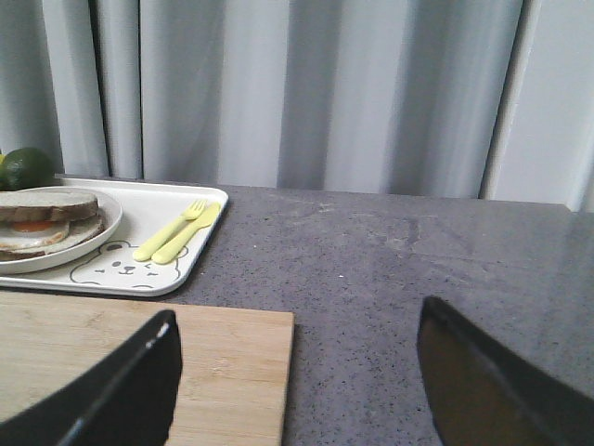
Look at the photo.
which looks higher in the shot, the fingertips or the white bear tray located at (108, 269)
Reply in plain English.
The white bear tray located at (108, 269) is higher in the shot.
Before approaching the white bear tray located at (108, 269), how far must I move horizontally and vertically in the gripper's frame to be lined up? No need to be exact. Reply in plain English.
In gripper coordinates, pointing the fingers straight at the white bear tray located at (108, 269) calls for a shift of 21 cm to the left and 16 cm down.
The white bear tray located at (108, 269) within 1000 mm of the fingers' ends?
Yep.
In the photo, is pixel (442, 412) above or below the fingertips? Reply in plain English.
In the photo, pixel (442, 412) is below the fingertips.
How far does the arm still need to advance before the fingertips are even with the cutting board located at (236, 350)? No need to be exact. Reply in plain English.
Looking down the gripper's axis, the fingertips are behind the cutting board located at (236, 350) by 21 cm.
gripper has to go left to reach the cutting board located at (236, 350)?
Yep.
